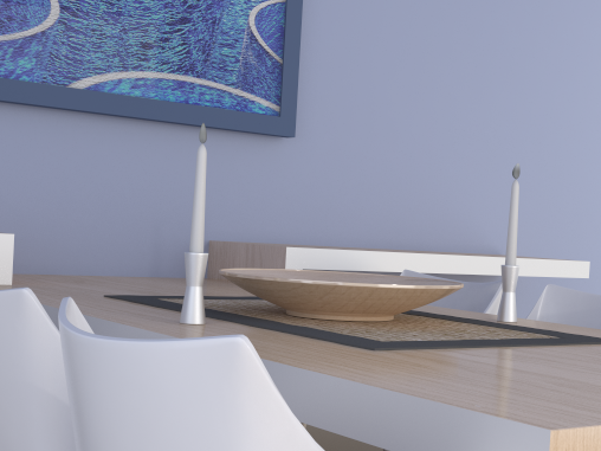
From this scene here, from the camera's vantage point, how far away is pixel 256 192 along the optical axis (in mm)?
3491

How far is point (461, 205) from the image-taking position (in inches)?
157

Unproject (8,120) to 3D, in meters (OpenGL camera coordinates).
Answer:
(-0.81, 0.29, -3.06)

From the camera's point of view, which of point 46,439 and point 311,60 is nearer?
point 46,439

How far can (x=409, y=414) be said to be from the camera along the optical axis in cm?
113

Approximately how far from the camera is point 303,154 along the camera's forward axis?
3588 millimetres

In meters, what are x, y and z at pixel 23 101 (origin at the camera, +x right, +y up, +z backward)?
(-0.76, 0.34, -3.00)

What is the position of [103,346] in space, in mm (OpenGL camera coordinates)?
(-197, -122, -1080)

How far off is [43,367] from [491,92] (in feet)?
9.48

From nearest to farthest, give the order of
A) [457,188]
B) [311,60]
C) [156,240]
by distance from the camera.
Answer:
[156,240] < [311,60] < [457,188]

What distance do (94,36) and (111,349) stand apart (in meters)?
2.18

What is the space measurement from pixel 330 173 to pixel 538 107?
1.06 m

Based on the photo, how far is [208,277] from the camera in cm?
339

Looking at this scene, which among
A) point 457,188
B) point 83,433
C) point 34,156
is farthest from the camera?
point 457,188

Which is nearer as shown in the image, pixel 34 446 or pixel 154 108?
pixel 34 446

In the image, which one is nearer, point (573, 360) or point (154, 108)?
point (573, 360)

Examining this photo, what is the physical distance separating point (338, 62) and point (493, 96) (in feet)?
2.42

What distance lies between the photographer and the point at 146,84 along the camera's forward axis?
320cm

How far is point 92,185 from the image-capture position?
10.5 feet

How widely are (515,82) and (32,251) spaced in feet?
6.60

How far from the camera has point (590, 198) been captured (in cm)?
438

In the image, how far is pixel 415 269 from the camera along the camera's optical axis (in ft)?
10.8

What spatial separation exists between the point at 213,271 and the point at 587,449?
2446mm
